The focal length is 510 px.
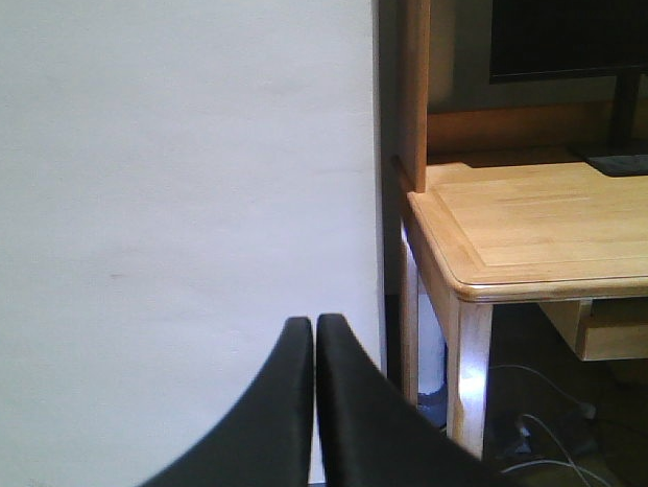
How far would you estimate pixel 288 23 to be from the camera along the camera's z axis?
724 mm

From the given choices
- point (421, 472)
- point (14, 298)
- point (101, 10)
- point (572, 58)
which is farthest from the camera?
point (14, 298)

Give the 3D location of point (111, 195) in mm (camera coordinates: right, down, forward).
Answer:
(-343, -77, 831)

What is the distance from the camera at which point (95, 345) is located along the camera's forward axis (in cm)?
95.3

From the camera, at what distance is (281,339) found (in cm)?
10.3

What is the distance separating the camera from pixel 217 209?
841 millimetres

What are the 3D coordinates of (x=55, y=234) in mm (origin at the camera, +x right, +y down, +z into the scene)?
(-446, -15, 860)

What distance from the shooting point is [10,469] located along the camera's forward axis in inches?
42.90

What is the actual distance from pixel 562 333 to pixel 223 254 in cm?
52.0

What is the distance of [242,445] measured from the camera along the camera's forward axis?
0.230ft

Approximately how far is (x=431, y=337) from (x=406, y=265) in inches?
11.81

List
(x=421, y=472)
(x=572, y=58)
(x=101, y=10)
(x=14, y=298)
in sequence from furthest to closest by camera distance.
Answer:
(x=14, y=298)
(x=572, y=58)
(x=101, y=10)
(x=421, y=472)

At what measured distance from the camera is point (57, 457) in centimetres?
106.9

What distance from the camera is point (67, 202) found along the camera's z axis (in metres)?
0.836

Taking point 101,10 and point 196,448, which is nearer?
point 196,448

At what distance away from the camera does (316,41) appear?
733mm

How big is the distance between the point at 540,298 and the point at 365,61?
40.4cm

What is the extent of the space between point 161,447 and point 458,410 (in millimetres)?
662

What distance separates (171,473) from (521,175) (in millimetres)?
892

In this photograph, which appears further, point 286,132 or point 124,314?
point 124,314

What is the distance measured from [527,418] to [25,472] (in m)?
1.155

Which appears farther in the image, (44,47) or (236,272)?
(236,272)

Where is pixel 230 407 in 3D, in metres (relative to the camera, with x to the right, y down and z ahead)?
(-0.180, 0.314, 1.012)
